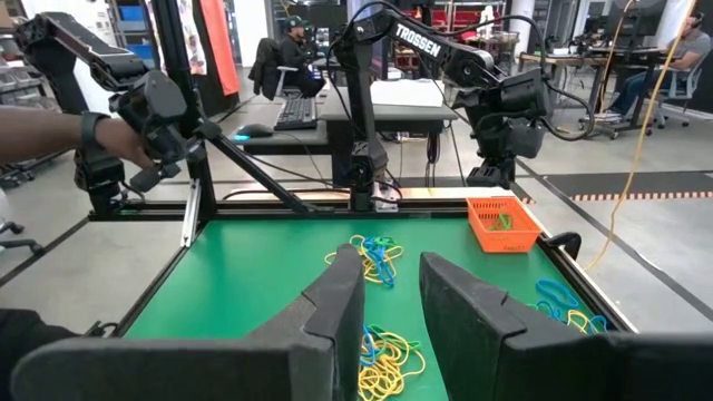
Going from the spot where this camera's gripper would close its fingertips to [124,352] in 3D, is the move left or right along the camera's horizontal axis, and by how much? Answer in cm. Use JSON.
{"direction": "left", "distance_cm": 3.3}

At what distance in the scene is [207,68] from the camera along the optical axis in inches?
154.38

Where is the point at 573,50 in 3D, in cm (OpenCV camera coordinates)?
(234.5, -167.1, 395.7)

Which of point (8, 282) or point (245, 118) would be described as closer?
point (8, 282)

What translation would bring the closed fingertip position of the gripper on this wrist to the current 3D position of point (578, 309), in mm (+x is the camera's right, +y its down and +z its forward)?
(332, 149, 456)

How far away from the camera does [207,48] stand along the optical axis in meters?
3.851

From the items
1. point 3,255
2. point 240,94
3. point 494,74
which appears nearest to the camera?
point 494,74

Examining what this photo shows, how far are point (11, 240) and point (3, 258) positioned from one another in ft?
0.774

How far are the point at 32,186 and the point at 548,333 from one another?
4.263 metres

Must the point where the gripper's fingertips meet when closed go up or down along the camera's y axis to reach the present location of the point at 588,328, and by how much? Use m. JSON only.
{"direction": "down", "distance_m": 0.166}

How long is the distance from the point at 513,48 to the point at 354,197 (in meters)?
4.706

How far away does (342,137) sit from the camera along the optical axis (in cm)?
111.5

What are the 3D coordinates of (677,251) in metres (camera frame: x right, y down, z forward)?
(1.877, 0.288, 2.121)

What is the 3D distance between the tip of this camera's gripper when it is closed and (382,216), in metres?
0.729

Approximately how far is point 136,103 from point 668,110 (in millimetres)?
6076

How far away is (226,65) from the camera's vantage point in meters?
4.182

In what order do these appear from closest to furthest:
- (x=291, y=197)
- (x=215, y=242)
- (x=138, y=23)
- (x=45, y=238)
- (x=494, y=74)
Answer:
(x=494, y=74) → (x=215, y=242) → (x=291, y=197) → (x=45, y=238) → (x=138, y=23)

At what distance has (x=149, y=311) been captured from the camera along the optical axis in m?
0.568

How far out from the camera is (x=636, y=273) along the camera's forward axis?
1.940 metres

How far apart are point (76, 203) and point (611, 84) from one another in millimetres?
5529

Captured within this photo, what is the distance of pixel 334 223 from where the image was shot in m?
0.816

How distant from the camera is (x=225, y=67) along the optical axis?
4162 millimetres

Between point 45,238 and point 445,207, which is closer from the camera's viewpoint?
point 445,207

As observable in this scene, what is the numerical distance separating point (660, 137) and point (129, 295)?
5.272 m

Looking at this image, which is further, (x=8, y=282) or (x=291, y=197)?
(x=8, y=282)

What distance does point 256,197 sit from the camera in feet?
2.969

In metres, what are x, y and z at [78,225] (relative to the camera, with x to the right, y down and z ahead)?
(-1.844, 0.151, 2.350)
